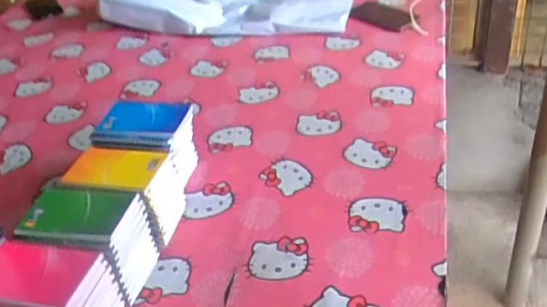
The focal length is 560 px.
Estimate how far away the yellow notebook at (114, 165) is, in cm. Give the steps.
Endpoints: (60, 181), (167, 153)
Real size ≈ 15.3 cm
Size in the image = √((167 − 60)² + (181 − 153)²) = 111 px
Distance from the camera = focal length × real size / size in the image = 560 × 15.3 / 111 = 77.2 cm
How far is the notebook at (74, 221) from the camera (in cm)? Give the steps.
Endpoints: (13, 236), (135, 194)
Real size ≈ 15.7 cm
Size in the image = √((135 − 13)² + (236 − 194)²) = 129 px
Distance from the camera = focal length × real size / size in the image = 560 × 15.7 / 129 = 68.2 cm
